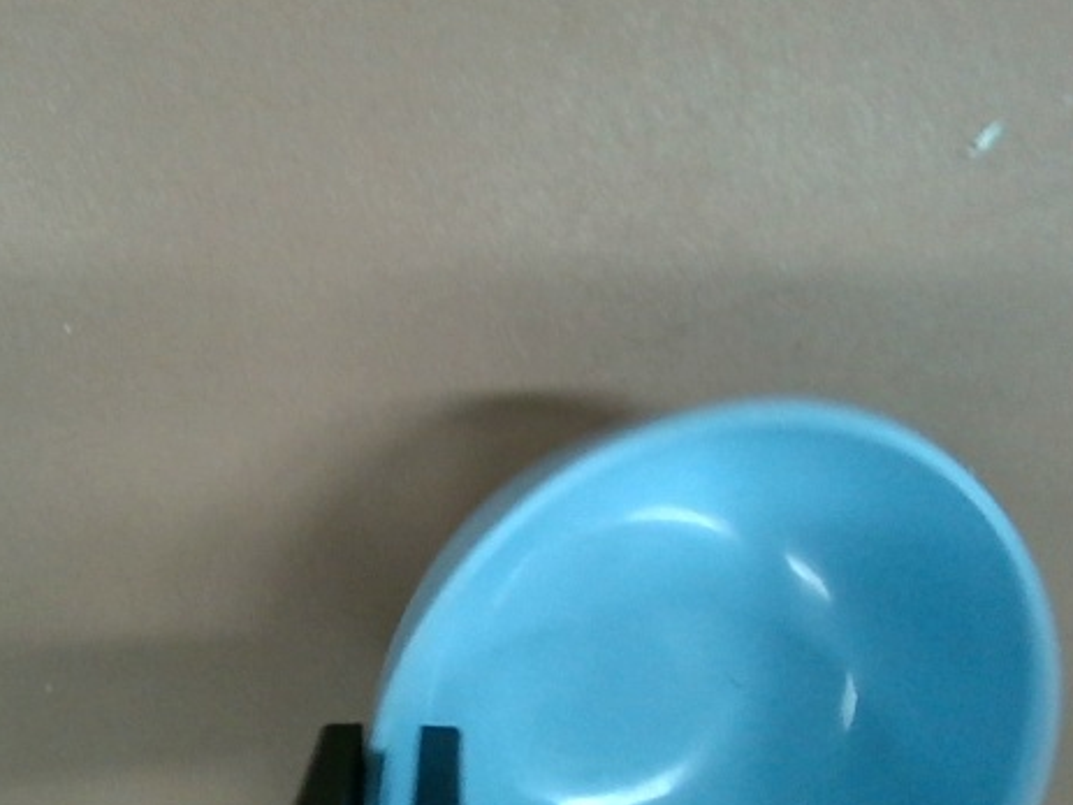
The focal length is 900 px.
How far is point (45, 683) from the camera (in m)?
0.19
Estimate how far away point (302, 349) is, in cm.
18.3
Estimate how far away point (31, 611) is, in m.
0.19
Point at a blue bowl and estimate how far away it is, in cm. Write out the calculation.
Location: (740, 641)
Edges: (388, 668), (1058, 713)
Apparent span = sqrt((1058 - 388)^2 + (713 - 668)^2) = 672 px
Actual span ≈ 13.2 cm
Distance from the camera = focal length * actual span / apparent span = 900 * 13.2 / 672 = 17.7 cm
